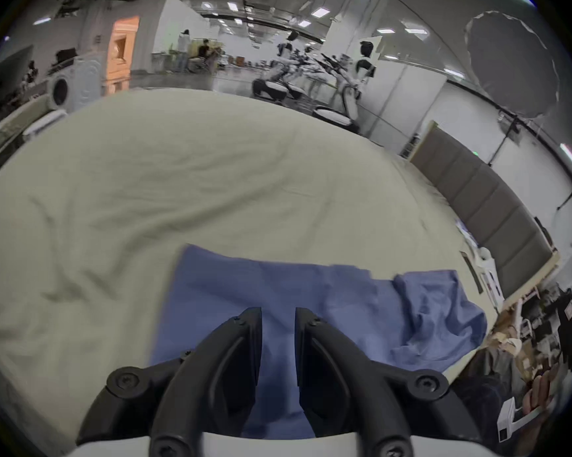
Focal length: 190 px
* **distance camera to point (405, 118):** 2261 millimetres
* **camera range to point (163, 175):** 234 millimetres
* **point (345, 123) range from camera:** 2239 millimetres
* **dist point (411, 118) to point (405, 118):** 126 millimetres
